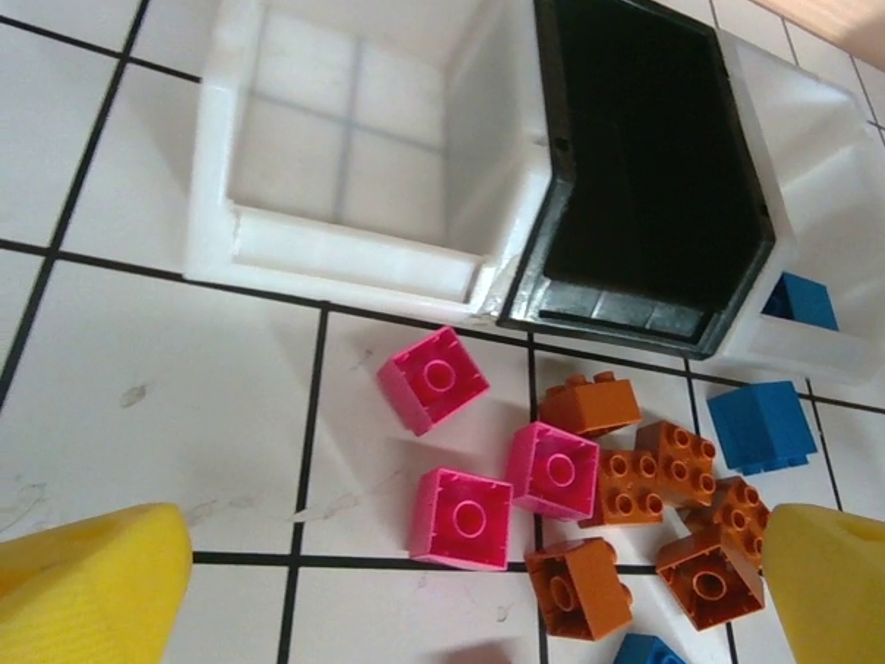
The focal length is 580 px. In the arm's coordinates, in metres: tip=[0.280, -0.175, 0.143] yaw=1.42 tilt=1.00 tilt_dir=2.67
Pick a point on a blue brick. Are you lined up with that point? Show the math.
Blue brick: pixel (759, 421)
Where the gripper would land if lowered vertically: (303, 572)
Error right in the picture ≈ 0.209 m
Error up in the picture ≈ 0.073 m
Picture right, in the arm's axes = (cos(yaw), sin(yaw)) = (cos(1.42), sin(1.42)) = (0.150, 0.989)
Picture up, in the arm's axes = (-sin(yaw), cos(yaw)) = (-0.989, 0.150)
Move = error right * picture right + error up * picture up = 0.209 * (0.150, 0.989) + 0.073 * (-0.989, 0.150) = (-0.041, 0.218) m
Target = tip + move = (0.280, -0.175) + (-0.041, 0.218) = (0.239, 0.043) m
Distance to move = sqrt((-0.041)^2 + 0.218^2) = 0.222 m
Lined up (within 0.02 m)? 0.222 >= 0.02, so no
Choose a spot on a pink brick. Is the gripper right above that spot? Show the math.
Pink brick: pixel (428, 380)
Where the gripper would land if lowered vertically: (303, 572)
Error right in the picture ≈ 0.037 m
Error up in the picture ≈ 0.071 m
Picture right, in the arm's axes = (cos(yaw), sin(yaw)) = (cos(1.42), sin(1.42)) = (0.150, 0.989)
Picture up, in the arm's axes = (-sin(yaw), cos(yaw)) = (-0.989, 0.150)
Move = error right * picture right + error up * picture up = 0.037 * (0.150, 0.989) + 0.071 * (-0.989, 0.150) = (-0.065, 0.047) m
Target = tip + move = (0.280, -0.175) + (-0.065, 0.047) = (0.215, -0.128) m
Distance to move = sqrt((-0.065)^2 + 0.047^2) = 0.080 m
Lined up (within 0.02 m)? 0.080 >= 0.02, so no
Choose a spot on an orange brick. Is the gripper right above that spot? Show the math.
Orange brick: pixel (626, 500)
Where the gripper would land if lowered vertically: (303, 572)
Error right in the picture ≈ 0.126 m
Error up in the picture ≈ 0.030 m
Picture right, in the arm's axes = (cos(yaw), sin(yaw)) = (cos(1.42), sin(1.42)) = (0.150, 0.989)
Picture up, in the arm's axes = (-sin(yaw), cos(yaw)) = (-0.989, 0.150)
Move = error right * picture right + error up * picture up = 0.126 * (0.150, 0.989) + 0.030 * (-0.989, 0.150) = (-0.011, 0.129) m
Target = tip + move = (0.280, -0.175) + (-0.011, 0.129) = (0.269, -0.046) m
Distance to move = sqrt((-0.011)^2 + 0.129^2) = 0.129 m
Lined up (within 0.02 m)? 0.129 >= 0.02, so no
